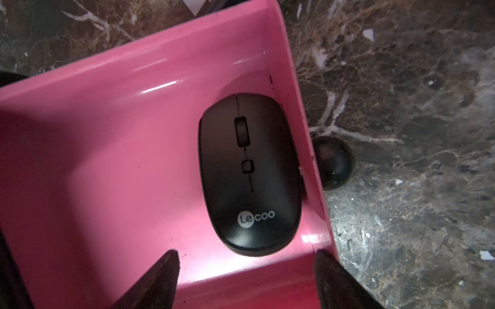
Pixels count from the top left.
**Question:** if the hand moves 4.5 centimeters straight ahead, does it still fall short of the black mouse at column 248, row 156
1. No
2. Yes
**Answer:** 1. No

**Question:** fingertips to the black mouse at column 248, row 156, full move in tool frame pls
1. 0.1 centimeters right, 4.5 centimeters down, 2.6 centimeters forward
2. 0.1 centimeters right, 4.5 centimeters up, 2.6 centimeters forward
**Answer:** 2. 0.1 centimeters right, 4.5 centimeters up, 2.6 centimeters forward

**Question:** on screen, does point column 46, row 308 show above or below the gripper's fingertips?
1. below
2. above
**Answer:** 1. below

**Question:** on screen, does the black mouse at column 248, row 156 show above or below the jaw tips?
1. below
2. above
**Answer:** 2. above

